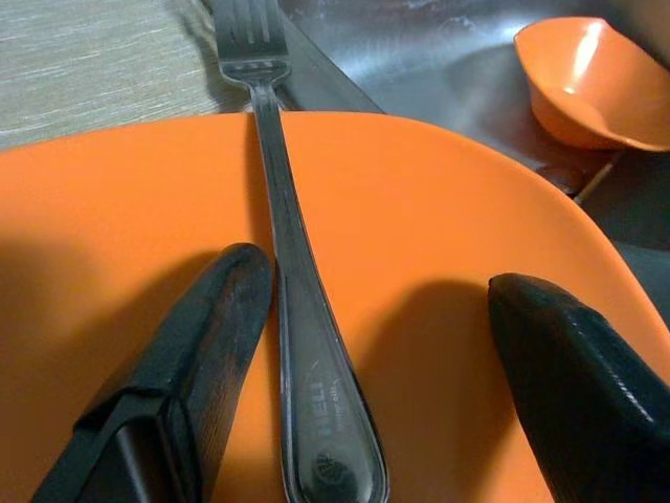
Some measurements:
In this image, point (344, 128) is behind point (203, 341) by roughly 6 centimetres.
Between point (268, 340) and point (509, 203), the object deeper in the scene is point (509, 203).
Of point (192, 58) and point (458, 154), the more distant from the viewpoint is point (192, 58).
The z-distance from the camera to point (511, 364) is 9 centimetres.
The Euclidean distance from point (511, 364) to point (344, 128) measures 8 centimetres.
